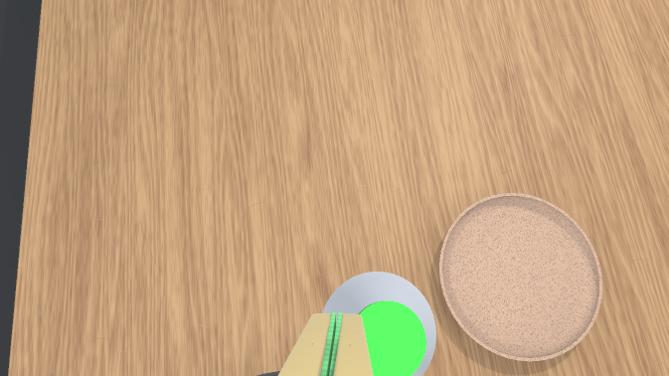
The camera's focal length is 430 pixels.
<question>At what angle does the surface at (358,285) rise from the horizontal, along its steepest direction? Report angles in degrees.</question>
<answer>65°</answer>
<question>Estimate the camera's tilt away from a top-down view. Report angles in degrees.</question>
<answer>15°</answer>
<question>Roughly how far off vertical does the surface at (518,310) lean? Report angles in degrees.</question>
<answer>90°</answer>
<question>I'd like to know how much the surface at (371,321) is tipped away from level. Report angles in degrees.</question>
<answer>0°</answer>
